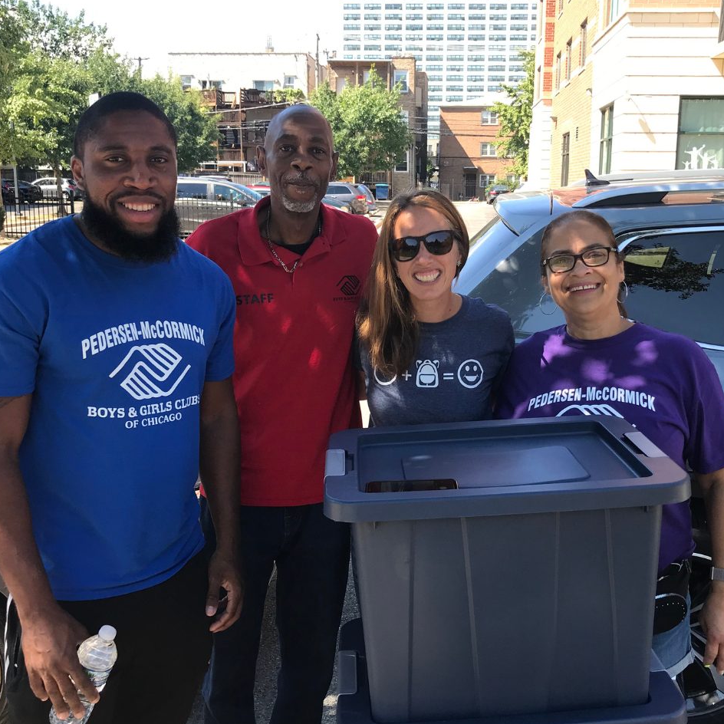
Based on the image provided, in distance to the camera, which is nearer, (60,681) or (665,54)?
(60,681)

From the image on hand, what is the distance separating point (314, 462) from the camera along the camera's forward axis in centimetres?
240

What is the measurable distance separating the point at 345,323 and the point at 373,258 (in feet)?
0.72

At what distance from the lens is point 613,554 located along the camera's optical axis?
4.91ft

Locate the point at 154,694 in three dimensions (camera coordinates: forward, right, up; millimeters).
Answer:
(1998, -545, -873)

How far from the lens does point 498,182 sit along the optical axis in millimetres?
59513

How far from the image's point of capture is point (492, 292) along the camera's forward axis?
3.00m

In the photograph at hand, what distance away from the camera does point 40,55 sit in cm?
3387

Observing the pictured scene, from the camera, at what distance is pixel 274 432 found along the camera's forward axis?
7.80 feet

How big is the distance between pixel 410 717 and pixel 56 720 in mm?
846

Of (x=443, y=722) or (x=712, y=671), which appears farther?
(x=712, y=671)

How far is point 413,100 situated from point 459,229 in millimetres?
73013

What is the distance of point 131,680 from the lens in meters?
1.96

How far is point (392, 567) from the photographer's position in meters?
1.48

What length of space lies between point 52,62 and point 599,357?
3944cm

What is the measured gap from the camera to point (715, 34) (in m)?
17.4

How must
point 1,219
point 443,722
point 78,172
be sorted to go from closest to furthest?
point 443,722 < point 78,172 < point 1,219

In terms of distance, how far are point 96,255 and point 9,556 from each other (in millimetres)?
711

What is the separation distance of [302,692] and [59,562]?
1.06 meters

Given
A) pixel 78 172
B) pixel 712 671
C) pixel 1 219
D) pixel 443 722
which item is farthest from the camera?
pixel 1 219

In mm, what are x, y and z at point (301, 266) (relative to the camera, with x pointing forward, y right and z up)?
(2420, -192, 301)

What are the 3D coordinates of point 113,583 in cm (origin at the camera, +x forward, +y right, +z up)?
(185, -60, -54)
